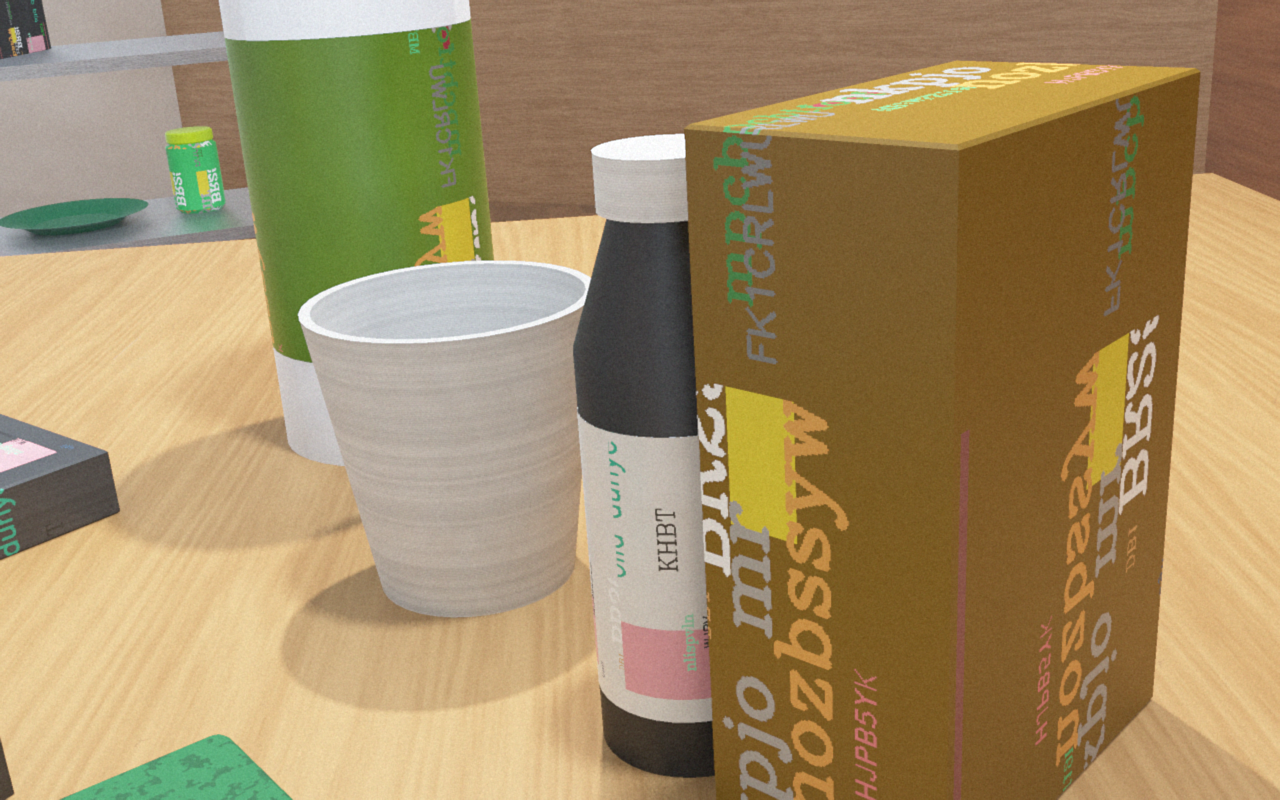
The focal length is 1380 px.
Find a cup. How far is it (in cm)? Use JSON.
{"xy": [458, 426], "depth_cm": 37.1}
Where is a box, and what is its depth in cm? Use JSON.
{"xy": [937, 423], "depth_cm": 23.9}
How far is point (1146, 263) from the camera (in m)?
0.286
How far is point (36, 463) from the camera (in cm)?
47.1
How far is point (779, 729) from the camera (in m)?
0.288
